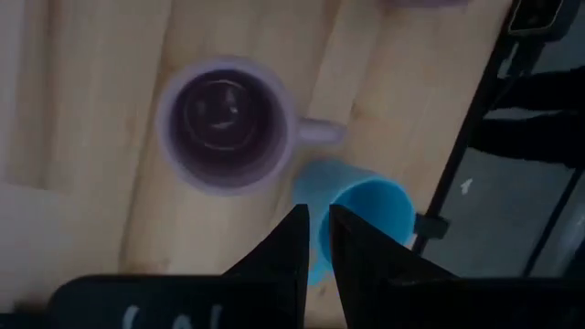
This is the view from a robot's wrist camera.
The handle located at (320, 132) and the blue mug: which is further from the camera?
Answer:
blue mug
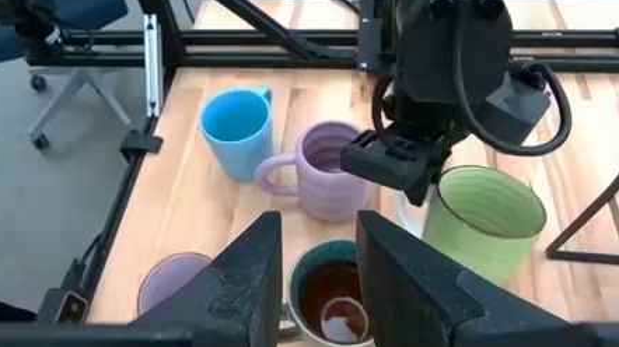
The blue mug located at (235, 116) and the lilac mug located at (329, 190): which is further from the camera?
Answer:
blue mug
